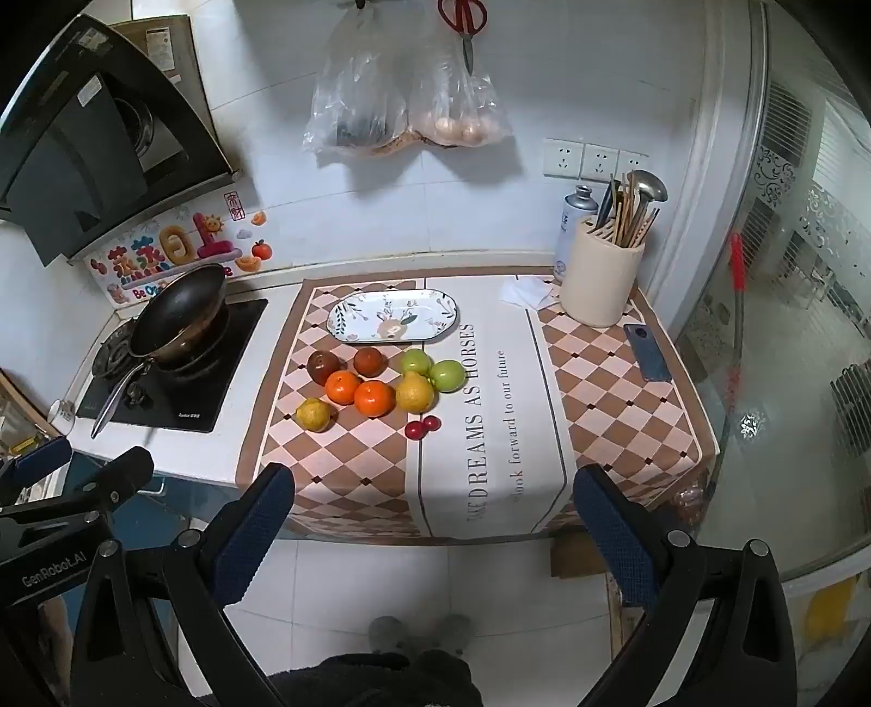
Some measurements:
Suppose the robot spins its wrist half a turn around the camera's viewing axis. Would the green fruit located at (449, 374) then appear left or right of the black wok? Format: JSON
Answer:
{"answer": "left"}
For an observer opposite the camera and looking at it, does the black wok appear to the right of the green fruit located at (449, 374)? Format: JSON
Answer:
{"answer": "yes"}
